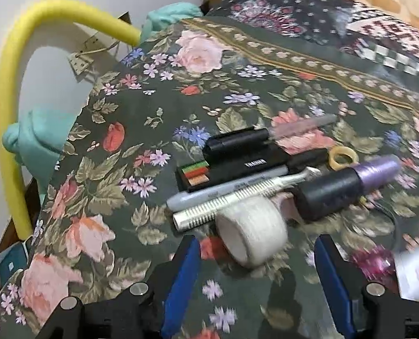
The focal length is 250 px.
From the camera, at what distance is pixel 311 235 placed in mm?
148

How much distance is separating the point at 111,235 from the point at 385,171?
18.9cm

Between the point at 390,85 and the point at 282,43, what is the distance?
0.461 ft

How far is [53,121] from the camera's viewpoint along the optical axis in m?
0.498

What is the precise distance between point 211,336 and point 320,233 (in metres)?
0.094

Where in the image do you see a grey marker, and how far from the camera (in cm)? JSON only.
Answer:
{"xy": [217, 191], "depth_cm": 14.9}

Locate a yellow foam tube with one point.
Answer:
[8,76]

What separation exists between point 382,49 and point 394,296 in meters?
0.305

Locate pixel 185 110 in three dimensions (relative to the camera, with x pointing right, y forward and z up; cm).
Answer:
(-2.0, 19.6, 4.6)

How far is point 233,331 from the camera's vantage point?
11.8cm

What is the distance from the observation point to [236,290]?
0.133m

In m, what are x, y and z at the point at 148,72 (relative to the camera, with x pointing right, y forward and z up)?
(-0.064, 0.235, 0.095)

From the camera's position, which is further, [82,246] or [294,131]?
[294,131]

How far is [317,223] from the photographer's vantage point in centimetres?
15.2

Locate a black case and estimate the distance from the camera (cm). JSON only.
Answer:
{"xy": [247, 157], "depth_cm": 16.8}

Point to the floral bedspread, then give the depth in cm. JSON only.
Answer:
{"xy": [125, 142], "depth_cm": 19.9}

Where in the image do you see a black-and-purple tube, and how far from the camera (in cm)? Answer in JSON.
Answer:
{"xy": [347, 185], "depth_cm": 14.3}

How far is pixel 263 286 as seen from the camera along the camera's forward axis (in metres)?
0.132

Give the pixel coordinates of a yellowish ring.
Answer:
(342, 158)

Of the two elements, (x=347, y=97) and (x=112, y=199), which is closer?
(x=112, y=199)

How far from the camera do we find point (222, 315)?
0.411 feet

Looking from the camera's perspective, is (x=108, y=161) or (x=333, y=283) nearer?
(x=333, y=283)

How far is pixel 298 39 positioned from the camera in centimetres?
26.8
